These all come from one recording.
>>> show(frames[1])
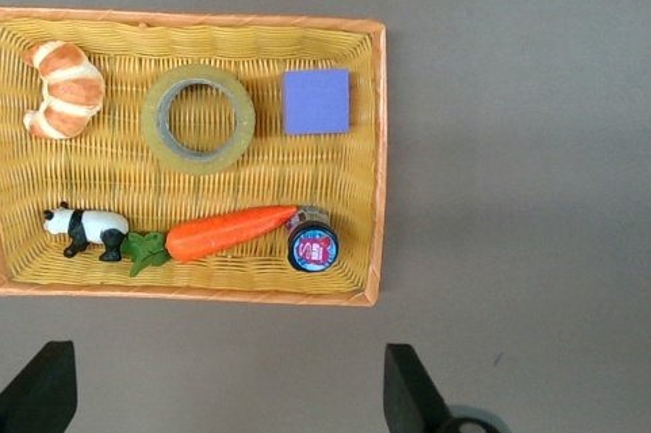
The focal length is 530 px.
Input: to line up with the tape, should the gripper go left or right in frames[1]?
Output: Left.
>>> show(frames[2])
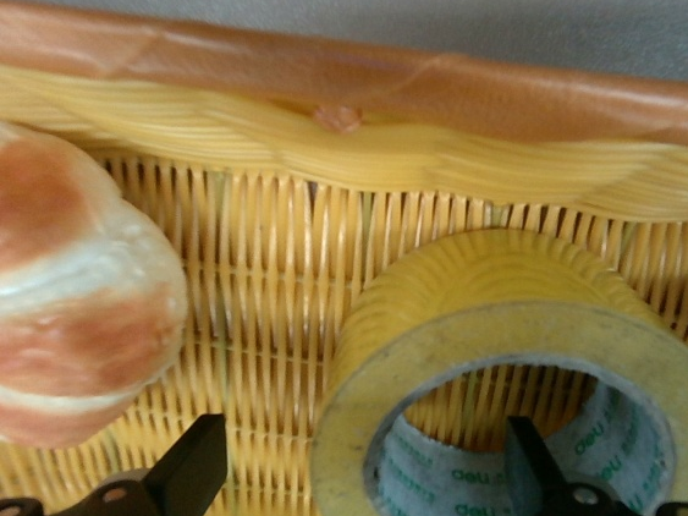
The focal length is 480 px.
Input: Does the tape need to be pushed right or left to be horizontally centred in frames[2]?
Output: Left.
